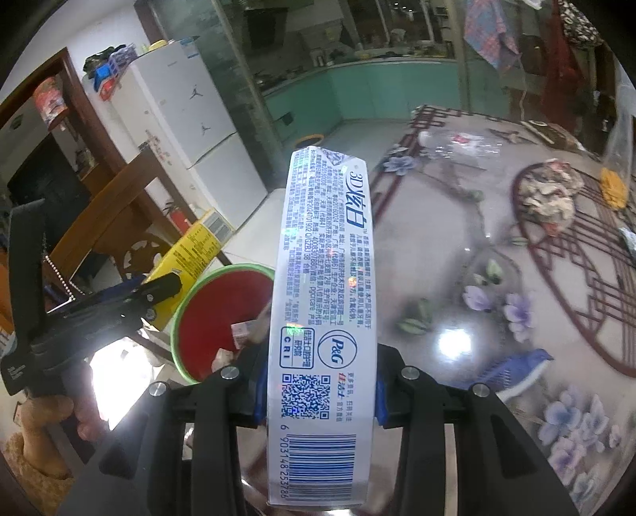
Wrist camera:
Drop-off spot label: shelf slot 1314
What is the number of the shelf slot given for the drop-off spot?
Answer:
The drop-off spot is shelf slot 1314.
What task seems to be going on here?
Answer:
A gripper is holding up a long printed box beside a table, perhaps to move it somewhere.
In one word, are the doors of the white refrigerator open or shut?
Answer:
Shut
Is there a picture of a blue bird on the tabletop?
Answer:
Yes, a blue bird is pictured on the tabletop among the flowers.
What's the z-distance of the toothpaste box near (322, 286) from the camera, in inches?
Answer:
3.5 in
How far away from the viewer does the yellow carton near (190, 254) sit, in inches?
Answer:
8.0 in
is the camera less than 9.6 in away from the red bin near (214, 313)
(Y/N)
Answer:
N
